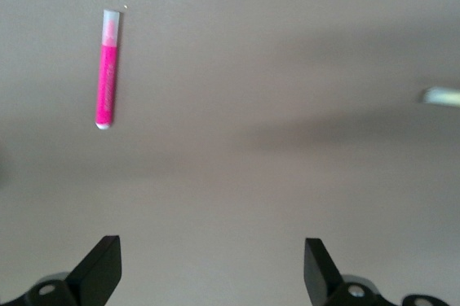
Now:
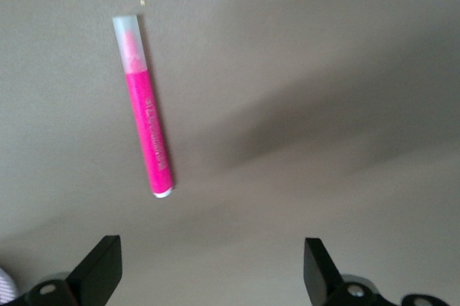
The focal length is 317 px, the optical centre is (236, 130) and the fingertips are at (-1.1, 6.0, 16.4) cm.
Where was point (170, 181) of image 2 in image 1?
[110, 120]
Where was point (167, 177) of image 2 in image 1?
[109, 117]
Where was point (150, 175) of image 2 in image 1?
[97, 111]
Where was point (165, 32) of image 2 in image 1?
[135, 28]
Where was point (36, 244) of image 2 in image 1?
[1, 136]
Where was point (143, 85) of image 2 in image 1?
[111, 55]
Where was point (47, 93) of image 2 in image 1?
[46, 38]
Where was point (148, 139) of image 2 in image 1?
[103, 89]
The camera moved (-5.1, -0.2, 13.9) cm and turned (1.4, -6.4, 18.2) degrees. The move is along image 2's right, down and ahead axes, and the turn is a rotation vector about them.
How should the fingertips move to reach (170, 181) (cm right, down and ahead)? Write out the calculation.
Match in image 1: (110, 120)
Lens distortion: small
Corrected for the turn = (110, 120) rotated by (-1.4, 6.4, -18.2) degrees = (153, 161)
Disparity in y = 161 - 181 = -20 px
Pixels from centre = 161 - 130 = 31 px
Depth = (focal length * move down - pixels from centre * move ahead) / disparity = (317 * (-0.2) - 31 * 13.9) / (-20) = (-63.4 - 430.9) / (-20) = -494.3 / (-20) = 24.7 cm
Right of the camera = (x - centre x) * depth / focal length = (170 - 236) * 24.7 / 317 = -5.1 cm
Down from the camera = (y - centre y) * depth / focal length = (181 - 130) * 24.7 / 317 = 4.0 cm
From the fingertips = (right, down, depth) - fingertips = (-5.1, 4.0, 24.7) - (-1.1, 6.0, 16.4) = (-4.0, -2.0, 8.3) cm
If I closed now, would that point be between the fingertips? no
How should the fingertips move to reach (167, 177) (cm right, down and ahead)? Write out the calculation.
Match in image 1: (109, 117)
Lens distortion: small
Corrected for the turn = (109, 117) rotated by (-1.4, 6.4, -18.2) degrees = (151, 158)
Disparity in y = 158 - 177 = -19 px
Pixels from centre = 158 - 130 = 28 px
Depth = (focal length * move down - pixels from centre * move ahead) / disparity = (317 * (-0.2) - 28 * 13.9) / (-19) = (-63.4 - 389.2) / (-19) = -452.6 / (-19) = 23.8 cm
Right of the camera = (x - centre x) * depth / focal length = (167 - 236) * 23.8 / 317 = -5.2 cm
Down from the camera = (y - centre y) * depth / focal length = (177 - 130) * 23.8 / 317 = 3.5 cm
From the fingertips = (right, down, depth) - fingertips = (-5.2, 3.5, 23.8) - (-1.1, 6.0, 16.4) = (-4.1, -2.5, 7.4) cm
If I closed now, would that point be between the fingertips? no
